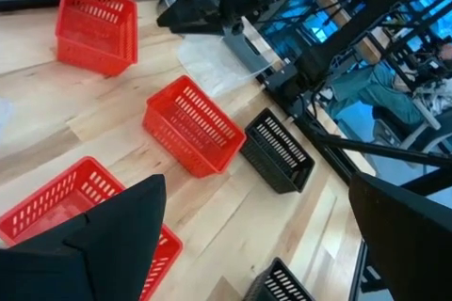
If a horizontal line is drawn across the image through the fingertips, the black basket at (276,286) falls below it.
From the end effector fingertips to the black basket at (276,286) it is 399 millimeters.
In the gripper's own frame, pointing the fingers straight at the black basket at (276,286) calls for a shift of 57 millimeters to the right and 307 millimeters down.
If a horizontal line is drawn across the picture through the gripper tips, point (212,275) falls below it.
